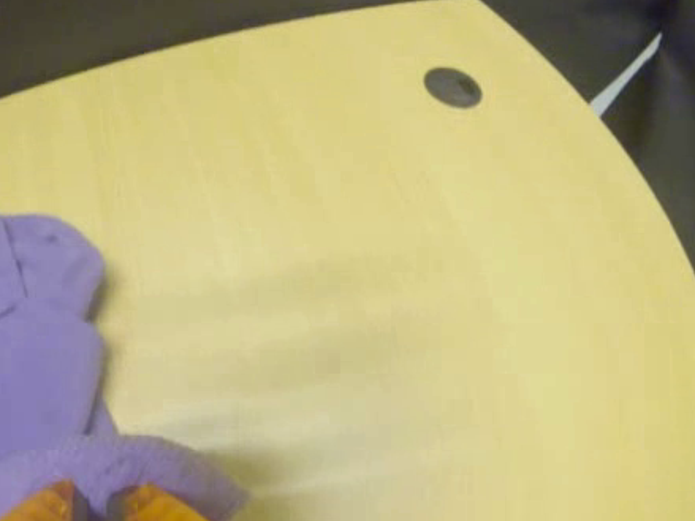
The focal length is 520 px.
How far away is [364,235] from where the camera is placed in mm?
409

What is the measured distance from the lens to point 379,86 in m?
0.494

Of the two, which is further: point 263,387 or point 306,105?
point 306,105

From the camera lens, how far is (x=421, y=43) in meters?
0.531

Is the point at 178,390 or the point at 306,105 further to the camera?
the point at 306,105

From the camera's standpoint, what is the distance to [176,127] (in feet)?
1.499

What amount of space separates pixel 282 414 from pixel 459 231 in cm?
20.6

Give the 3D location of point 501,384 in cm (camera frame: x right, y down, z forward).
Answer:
(11.8, 9.1, 35.7)

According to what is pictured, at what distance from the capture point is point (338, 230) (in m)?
0.409

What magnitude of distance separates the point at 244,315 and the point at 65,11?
0.345 metres

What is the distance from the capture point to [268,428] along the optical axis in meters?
0.329

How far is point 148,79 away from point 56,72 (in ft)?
0.316

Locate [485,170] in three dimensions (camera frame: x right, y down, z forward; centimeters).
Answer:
(12.8, -8.5, 44.8)

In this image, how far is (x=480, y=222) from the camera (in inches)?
16.55

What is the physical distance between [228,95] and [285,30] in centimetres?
12.9

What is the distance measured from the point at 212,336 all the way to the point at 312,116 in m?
0.246

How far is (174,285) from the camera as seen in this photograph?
0.376 meters

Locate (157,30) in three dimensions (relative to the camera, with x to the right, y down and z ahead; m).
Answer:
(-0.159, -0.256, 0.444)

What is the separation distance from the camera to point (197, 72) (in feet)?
1.624

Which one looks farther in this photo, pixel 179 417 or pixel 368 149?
pixel 368 149

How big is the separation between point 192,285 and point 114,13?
0.297 metres
